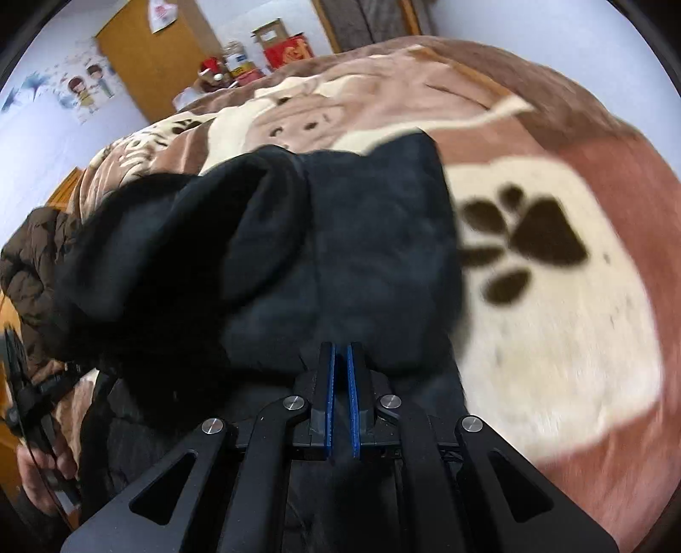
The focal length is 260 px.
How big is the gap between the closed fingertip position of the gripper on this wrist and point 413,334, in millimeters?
40

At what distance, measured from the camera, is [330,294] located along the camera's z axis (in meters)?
0.149

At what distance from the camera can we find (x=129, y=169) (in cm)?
48.2

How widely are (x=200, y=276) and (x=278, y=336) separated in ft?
0.190

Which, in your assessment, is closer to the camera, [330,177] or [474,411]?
[474,411]

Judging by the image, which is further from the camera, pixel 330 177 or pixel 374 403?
pixel 330 177

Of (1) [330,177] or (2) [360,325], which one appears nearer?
(2) [360,325]

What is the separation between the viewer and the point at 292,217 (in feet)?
0.509

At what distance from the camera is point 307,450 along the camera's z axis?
61 mm

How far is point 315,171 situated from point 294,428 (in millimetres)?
175

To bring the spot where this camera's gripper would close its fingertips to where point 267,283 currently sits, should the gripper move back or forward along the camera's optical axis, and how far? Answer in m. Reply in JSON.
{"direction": "forward", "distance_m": 0.024}

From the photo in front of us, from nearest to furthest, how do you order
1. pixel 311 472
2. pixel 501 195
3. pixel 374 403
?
pixel 374 403, pixel 311 472, pixel 501 195

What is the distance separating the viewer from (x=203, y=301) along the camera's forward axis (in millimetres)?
140

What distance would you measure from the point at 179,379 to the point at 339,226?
5.49 inches

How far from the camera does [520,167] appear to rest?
0.663 ft

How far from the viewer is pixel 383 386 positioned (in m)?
0.085

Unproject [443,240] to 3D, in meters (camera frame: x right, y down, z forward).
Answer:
(0.063, -0.027, 0.146)

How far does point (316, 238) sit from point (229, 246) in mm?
54

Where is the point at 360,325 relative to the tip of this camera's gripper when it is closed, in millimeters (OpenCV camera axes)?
(10, -15, 8)

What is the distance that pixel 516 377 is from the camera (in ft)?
0.449

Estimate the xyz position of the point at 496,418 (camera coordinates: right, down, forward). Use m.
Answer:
(0.103, 0.086, 0.132)

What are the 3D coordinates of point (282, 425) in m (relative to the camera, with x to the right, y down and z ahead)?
(-0.016, 0.039, 0.064)

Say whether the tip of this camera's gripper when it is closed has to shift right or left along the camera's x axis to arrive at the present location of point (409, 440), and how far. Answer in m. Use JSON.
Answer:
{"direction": "right", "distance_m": 0.017}

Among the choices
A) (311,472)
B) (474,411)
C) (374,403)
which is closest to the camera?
(374,403)

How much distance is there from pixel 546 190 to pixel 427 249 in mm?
160

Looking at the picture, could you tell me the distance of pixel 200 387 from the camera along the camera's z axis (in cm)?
13.9

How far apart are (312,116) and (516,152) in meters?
0.395
